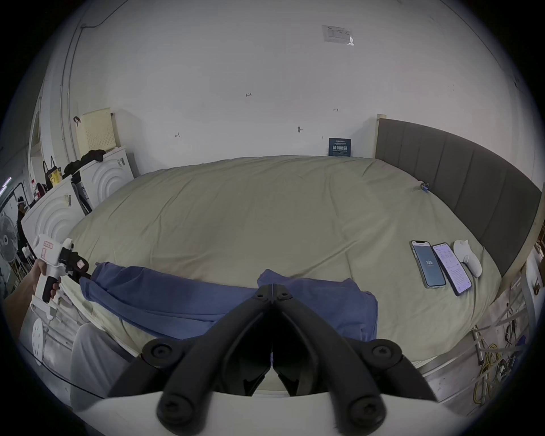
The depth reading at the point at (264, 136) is 108.0 cm.
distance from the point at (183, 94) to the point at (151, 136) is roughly 50.2 cm
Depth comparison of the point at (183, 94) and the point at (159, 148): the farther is the point at (159, 148).
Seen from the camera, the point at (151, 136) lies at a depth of 107.1 cm.
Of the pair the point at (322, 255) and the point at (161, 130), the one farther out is the point at (161, 130).
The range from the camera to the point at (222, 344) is 4.9 cm.
